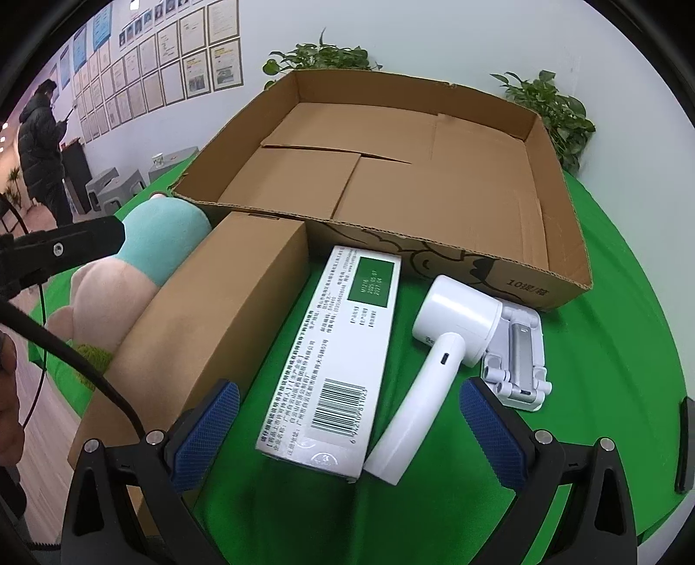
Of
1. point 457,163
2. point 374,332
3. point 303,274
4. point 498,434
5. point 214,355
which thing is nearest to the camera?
point 498,434

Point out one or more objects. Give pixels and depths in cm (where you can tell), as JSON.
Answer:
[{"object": "white folding stand", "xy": [519, 352], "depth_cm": 20.2}, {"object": "white handheld fan", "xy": [439, 343], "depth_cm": 19.3}, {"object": "wide shallow cardboard tray", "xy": [560, 243], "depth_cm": 25.1}, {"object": "dark coat", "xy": [41, 147]}, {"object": "long brown carton", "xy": [208, 321], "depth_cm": 15.8}]

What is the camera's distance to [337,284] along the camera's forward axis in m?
0.223

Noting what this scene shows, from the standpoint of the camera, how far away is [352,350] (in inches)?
7.31

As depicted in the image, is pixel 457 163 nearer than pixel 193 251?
No

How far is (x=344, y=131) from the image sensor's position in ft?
1.205

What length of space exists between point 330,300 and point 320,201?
151 millimetres

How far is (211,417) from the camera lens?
80mm

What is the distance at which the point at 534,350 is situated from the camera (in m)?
0.210

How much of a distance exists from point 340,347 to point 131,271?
178mm

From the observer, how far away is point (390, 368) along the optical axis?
212mm

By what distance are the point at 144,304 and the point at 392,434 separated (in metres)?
0.205

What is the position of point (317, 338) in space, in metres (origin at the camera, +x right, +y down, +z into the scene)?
(-0.022, 0.029, 0.191)

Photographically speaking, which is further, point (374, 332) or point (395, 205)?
point (395, 205)

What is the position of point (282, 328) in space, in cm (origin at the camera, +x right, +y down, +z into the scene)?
(-6.1, 2.8, 24.3)

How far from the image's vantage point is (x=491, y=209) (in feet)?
0.992

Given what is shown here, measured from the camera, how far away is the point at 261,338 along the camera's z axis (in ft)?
0.674

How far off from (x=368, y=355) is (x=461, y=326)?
7.5cm
